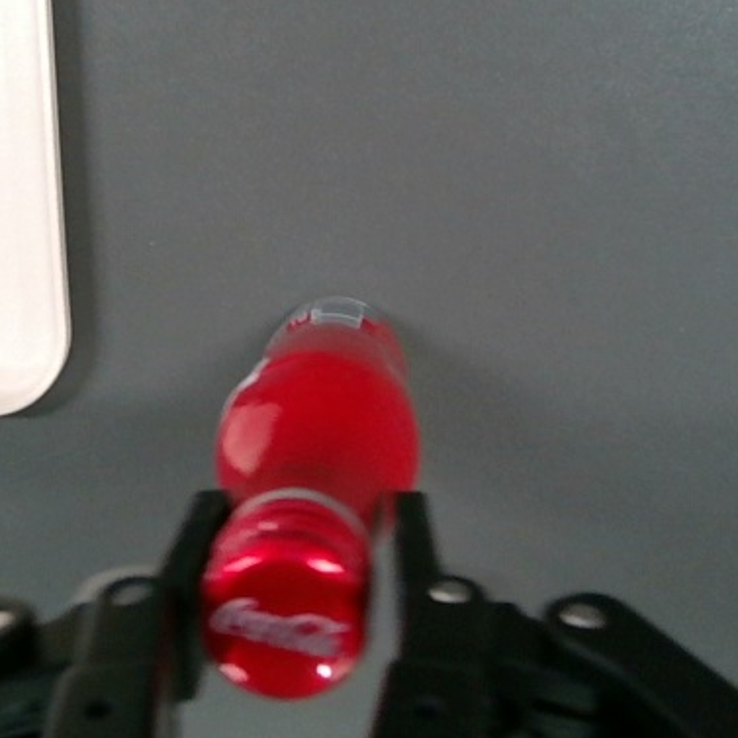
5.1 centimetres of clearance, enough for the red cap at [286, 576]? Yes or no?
Yes
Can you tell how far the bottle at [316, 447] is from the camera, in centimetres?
The z-distance from the camera to the bottle at [316, 447] is 15.3 centimetres.
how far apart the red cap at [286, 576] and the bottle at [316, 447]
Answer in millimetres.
The Euclidean distance from the red cap at [286, 576] to the bottle at [316, 447] measures 39 millimetres.
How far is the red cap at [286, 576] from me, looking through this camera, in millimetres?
The estimated depth of the red cap at [286, 576] from the camera is 116 millimetres.
